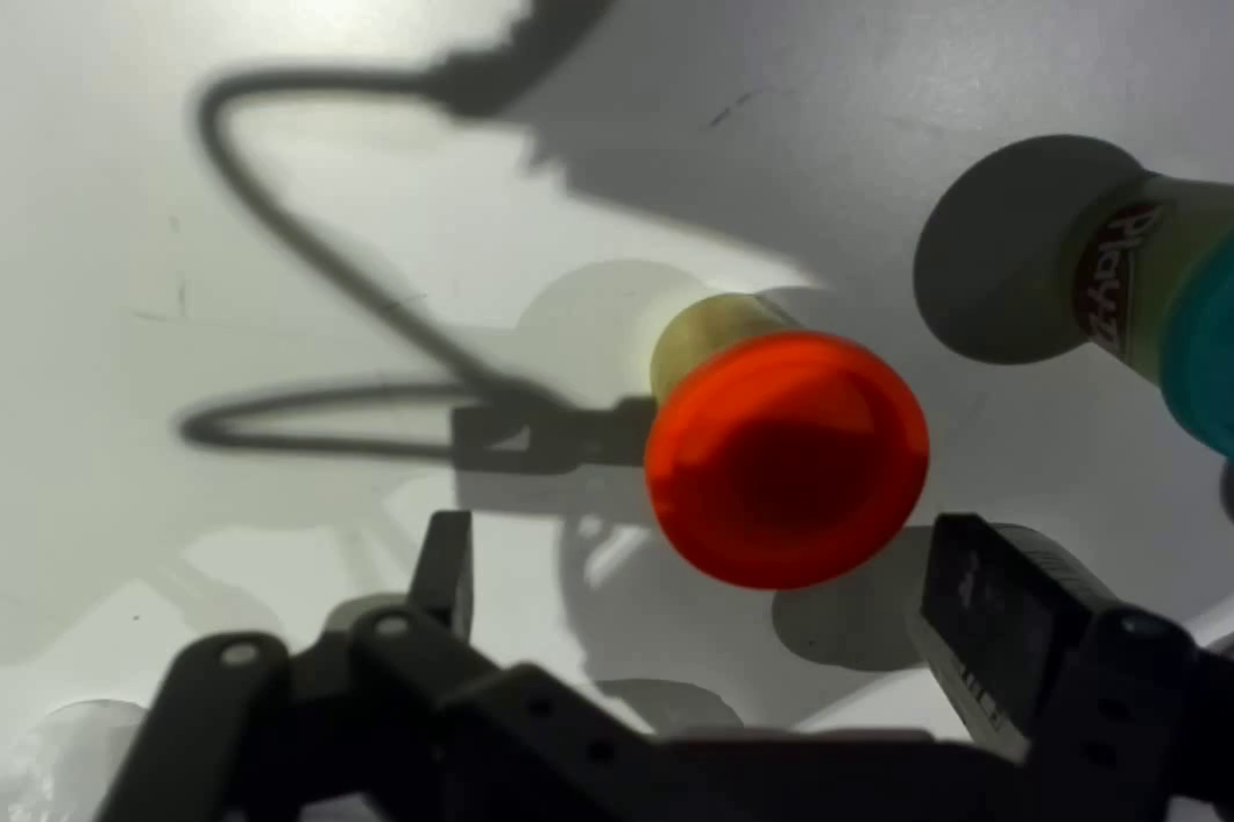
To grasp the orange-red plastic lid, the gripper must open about 5 cm.
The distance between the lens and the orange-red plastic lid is 15 cm.
